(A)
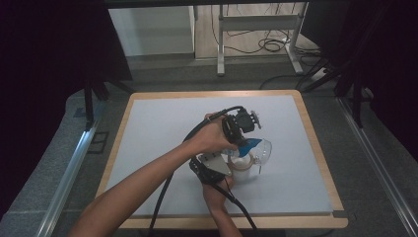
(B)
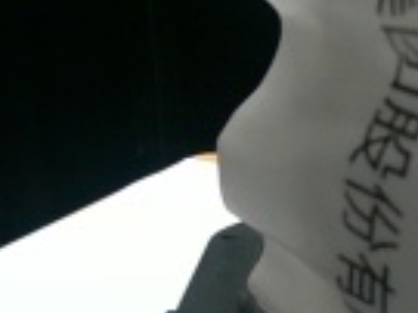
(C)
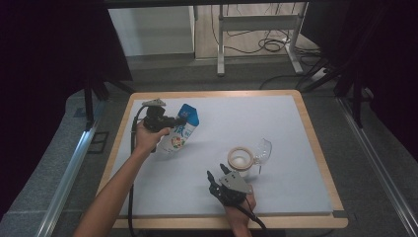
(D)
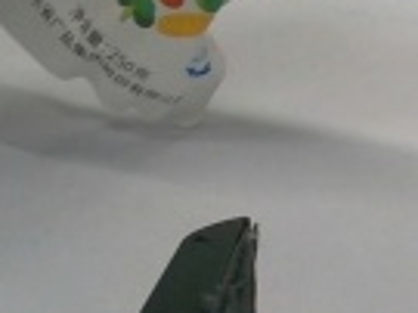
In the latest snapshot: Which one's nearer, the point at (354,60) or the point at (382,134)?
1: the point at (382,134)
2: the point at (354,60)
1: the point at (382,134)
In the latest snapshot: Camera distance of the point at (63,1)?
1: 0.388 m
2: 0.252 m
2: 0.252 m
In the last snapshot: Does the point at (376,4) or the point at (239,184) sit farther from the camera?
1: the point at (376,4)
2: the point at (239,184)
1: the point at (376,4)
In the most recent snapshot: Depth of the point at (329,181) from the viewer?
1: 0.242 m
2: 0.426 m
1: 0.242 m
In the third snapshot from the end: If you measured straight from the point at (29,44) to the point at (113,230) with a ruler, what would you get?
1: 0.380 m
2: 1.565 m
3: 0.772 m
3: 0.772 m
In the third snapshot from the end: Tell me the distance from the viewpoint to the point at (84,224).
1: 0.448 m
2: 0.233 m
1: 0.448 m
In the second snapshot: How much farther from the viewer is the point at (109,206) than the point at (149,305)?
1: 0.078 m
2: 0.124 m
2: 0.124 m
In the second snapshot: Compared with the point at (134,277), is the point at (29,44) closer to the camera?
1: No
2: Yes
1: No
